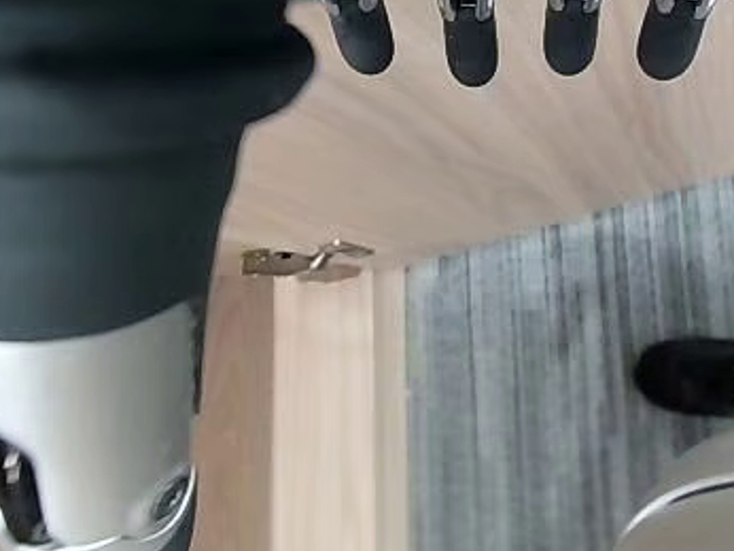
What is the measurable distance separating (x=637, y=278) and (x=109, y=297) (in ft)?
1.882

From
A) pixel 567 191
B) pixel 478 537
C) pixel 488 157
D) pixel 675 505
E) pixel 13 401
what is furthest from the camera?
pixel 478 537

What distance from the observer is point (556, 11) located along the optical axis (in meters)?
0.161

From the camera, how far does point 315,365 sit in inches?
24.90

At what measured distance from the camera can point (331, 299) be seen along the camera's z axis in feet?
2.071

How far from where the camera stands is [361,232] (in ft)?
1.660

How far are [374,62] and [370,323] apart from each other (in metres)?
0.452

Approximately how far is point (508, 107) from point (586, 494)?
0.410 meters

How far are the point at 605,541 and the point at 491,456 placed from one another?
0.395ft

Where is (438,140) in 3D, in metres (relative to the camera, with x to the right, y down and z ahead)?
(0.037, -0.071, 0.341)

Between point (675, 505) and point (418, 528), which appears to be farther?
point (418, 528)

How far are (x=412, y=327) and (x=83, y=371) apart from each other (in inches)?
23.27

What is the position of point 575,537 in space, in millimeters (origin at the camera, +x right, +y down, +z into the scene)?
(185, 230, 590)

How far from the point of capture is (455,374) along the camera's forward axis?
25.17 inches

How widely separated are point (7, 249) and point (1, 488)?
0.113ft

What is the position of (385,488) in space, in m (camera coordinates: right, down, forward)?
(0.018, 0.189, 0.616)

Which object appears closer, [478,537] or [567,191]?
[567,191]

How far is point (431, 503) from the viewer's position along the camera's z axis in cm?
64.2

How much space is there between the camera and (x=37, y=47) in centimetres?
5.2

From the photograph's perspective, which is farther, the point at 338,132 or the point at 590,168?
the point at 590,168

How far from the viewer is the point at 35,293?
0.066m

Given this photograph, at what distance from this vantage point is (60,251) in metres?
0.063

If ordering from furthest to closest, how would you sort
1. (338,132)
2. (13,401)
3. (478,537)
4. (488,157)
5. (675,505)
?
(478,537) → (488,157) → (338,132) → (675,505) → (13,401)
